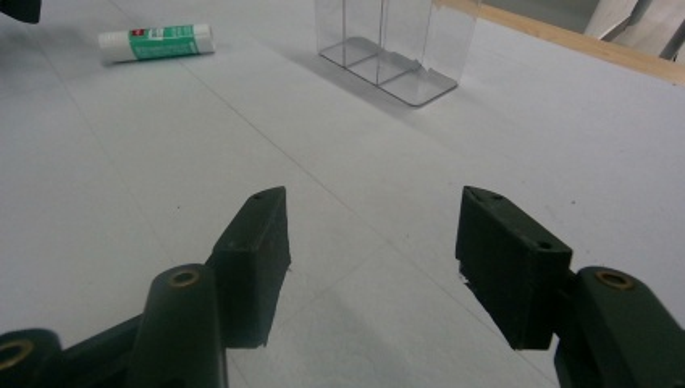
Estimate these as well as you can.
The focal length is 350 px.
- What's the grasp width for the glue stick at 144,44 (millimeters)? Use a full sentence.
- Measured across, the glue stick at 144,44 comes to 25 mm.
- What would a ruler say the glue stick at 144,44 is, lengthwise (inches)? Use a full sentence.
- The actual length of the glue stick at 144,44 is close to 3.7 in.
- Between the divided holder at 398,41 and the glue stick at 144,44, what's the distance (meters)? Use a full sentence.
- The direct distance between the divided holder at 398,41 and the glue stick at 144,44 works out to 0.228 m.
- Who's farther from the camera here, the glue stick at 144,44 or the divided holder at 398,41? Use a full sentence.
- Looking at the glue stick at 144,44 and the divided holder at 398,41, the one further back is the glue stick.
